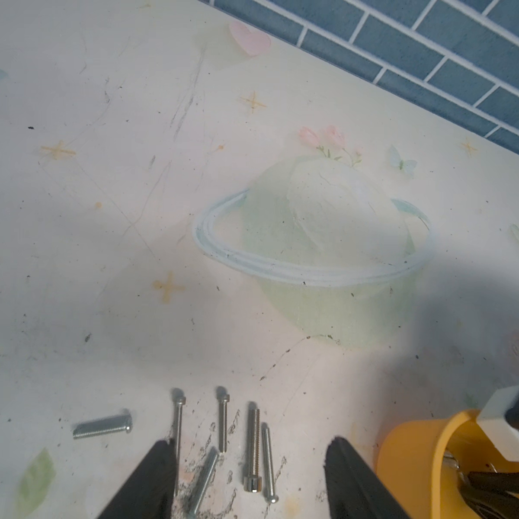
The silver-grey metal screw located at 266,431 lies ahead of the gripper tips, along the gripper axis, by 78 millimetres.
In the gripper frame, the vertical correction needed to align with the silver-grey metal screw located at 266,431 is 99 millimetres down.
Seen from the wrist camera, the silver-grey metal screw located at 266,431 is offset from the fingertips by 12 millimetres to the right.
